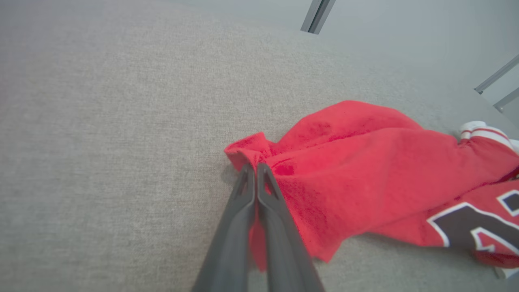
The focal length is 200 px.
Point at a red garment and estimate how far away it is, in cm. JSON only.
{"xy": [372, 172], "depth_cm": 11.3}
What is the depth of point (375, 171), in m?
0.115
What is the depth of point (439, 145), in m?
0.146
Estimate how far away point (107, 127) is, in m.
0.128
